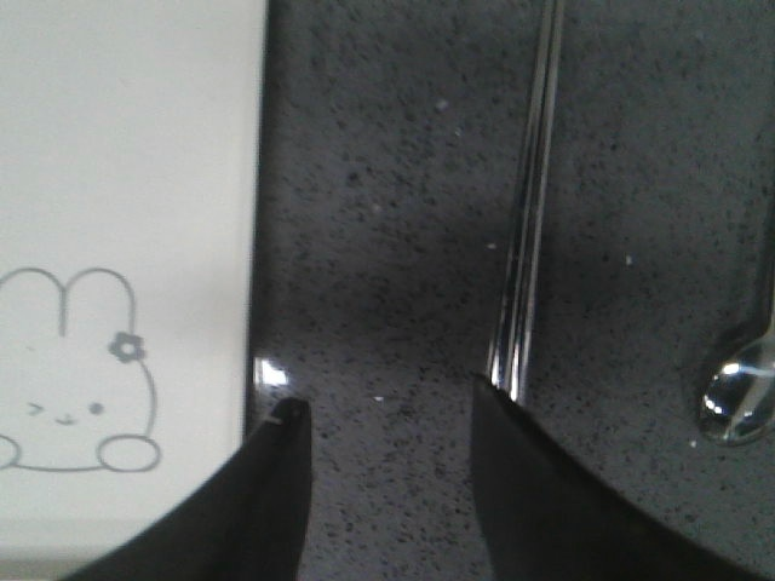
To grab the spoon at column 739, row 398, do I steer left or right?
The side of the gripper that the spoon at column 739, row 398 is on is the right.

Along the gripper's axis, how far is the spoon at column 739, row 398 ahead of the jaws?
Ignoring sideways offset, the spoon at column 739, row 398 is ahead of the fingertips along the gripper's axis by 105 millimetres.

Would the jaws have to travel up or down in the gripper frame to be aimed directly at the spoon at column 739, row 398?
To aim directly at the spoon at column 739, row 398, the end effector must shift, in its own frame, down.

